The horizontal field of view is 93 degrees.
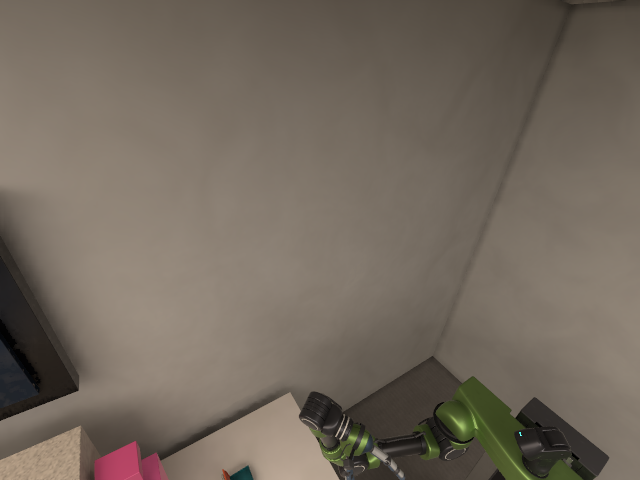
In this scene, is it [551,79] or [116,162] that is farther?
[551,79]

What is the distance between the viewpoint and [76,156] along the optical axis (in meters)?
0.751

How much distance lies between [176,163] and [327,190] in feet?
1.876

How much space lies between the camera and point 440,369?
109.61 inches

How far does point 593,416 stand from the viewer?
1856 millimetres

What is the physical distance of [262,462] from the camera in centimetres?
137.0

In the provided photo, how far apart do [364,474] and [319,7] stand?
2.559 meters

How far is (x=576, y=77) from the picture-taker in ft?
5.122

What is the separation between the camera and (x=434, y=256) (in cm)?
198.9

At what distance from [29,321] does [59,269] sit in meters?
0.146

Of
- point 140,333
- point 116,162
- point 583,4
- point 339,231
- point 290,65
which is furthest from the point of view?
point 583,4

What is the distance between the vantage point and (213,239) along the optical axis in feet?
3.485

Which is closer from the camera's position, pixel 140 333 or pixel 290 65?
pixel 290 65

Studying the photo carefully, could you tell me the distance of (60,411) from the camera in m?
1.059

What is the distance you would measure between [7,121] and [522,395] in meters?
3.014

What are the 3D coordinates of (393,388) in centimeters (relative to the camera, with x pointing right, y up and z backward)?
(63.0, -127.2, -259.1)

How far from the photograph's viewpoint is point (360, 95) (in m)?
1.106

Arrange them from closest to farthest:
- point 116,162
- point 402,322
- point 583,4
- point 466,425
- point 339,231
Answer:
point 116,162
point 466,425
point 339,231
point 583,4
point 402,322

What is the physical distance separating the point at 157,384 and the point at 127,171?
89.2cm

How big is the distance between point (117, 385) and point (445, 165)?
1.757 meters

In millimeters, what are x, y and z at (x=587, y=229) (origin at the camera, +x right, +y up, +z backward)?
(1475, 58, -1668)

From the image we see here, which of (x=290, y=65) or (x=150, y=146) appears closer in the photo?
(x=150, y=146)

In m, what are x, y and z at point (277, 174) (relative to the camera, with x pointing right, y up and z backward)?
(-0.151, 0.233, -1.077)
